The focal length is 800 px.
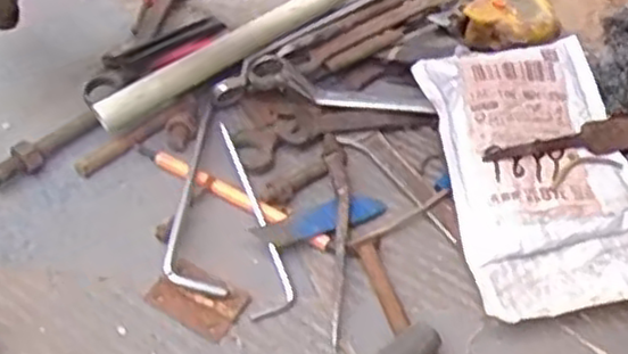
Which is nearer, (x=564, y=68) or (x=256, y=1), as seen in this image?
(x=564, y=68)

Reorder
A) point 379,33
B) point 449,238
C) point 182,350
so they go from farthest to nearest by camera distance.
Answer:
point 379,33 → point 449,238 → point 182,350

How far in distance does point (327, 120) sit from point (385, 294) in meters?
0.134

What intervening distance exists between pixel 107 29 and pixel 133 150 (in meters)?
0.132

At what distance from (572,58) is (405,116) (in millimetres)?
120

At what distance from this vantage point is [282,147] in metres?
0.531

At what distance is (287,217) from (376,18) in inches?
7.38

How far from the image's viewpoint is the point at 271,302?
0.456 meters

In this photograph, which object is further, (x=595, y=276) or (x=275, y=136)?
(x=275, y=136)

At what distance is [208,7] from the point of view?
2.024 feet

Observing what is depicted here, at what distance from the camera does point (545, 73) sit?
511 millimetres

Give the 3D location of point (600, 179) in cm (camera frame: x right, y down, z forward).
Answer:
(17.9, 0.2, 48.7)

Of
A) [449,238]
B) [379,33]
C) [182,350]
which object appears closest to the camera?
[182,350]

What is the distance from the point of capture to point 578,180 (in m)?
0.485

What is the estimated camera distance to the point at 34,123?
54.0 cm

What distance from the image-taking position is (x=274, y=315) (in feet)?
1.485

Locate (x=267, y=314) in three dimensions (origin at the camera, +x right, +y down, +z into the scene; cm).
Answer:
(-2.5, 7.7, 45.3)

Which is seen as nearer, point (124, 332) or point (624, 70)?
point (124, 332)

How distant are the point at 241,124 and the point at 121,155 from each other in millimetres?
78

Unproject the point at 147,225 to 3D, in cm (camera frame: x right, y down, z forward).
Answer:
(-9.8, 2.9, 48.5)

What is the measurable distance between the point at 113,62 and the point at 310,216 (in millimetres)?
173

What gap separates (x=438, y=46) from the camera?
592mm

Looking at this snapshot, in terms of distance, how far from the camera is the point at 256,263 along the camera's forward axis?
0.469 meters
